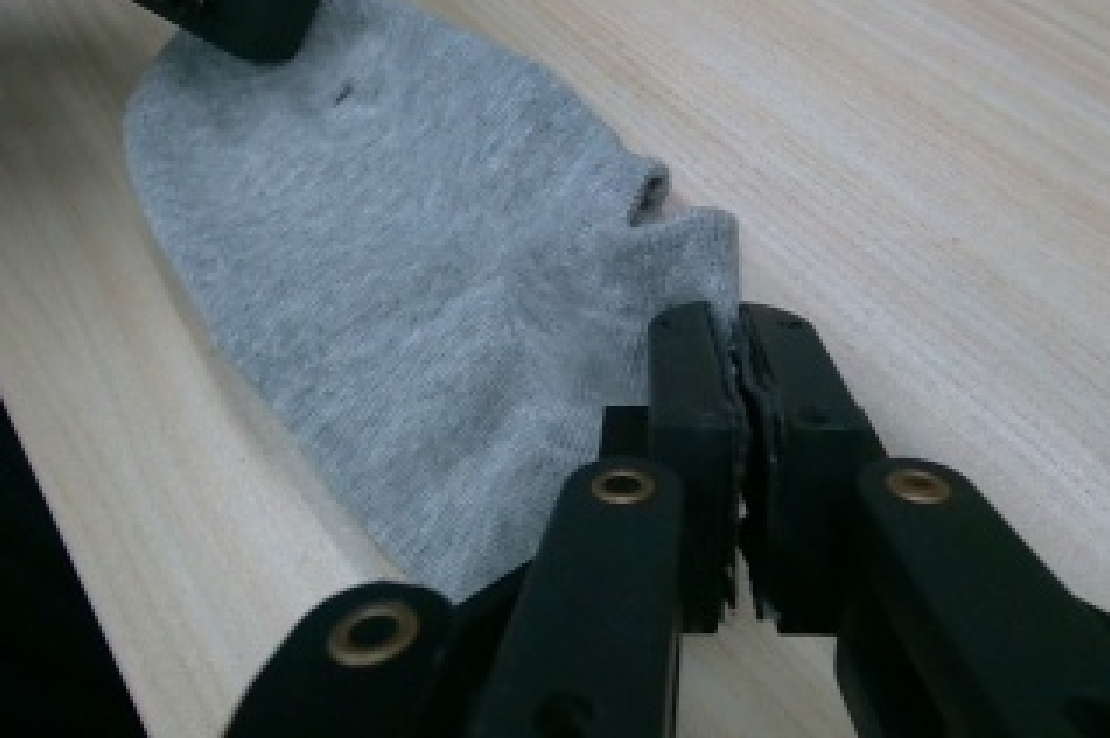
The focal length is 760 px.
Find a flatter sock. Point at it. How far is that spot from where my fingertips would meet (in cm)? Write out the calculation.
Where the fingertips would meet: at (717, 362), depth ≈ 11.2 cm
Flatter sock: at (428, 253), depth ≈ 15.2 cm
Forward = object depth - fingertip depth = 15.2 - 11.2 = 4.0 cm
Right of the fingertips ≈ -5.4 cm
Down from the fingertips ≈ -1.9 cm
Total distance = sqrt(forward^2 + right^2 + down^2) = sqrt(4.0^2 + (-5.4)^2 + (-1.9)^2) = 7.0 cm
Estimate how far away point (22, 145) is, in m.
0.193
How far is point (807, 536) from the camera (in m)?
0.077
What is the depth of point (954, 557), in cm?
6.0
